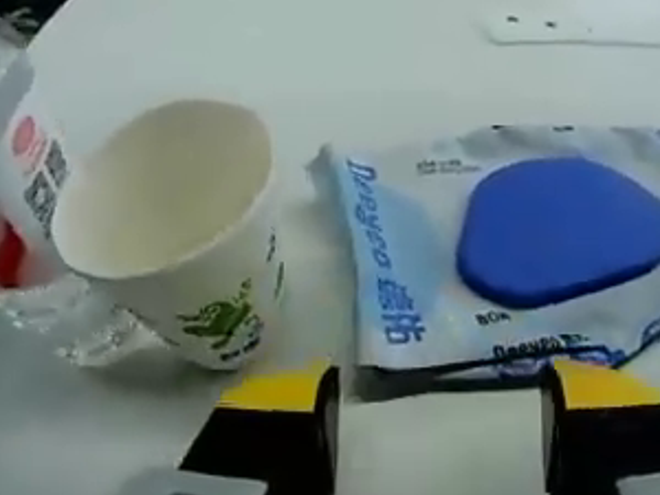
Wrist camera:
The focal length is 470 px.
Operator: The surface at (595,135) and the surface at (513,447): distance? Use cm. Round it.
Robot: About 17 cm.
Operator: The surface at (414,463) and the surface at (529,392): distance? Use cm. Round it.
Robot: About 5 cm.
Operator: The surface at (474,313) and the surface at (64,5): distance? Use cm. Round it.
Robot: About 56 cm.
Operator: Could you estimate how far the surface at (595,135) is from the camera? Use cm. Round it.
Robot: About 22 cm.
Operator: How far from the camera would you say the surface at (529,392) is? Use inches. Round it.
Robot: About 6 in.
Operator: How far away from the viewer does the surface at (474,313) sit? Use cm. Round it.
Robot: About 17 cm.
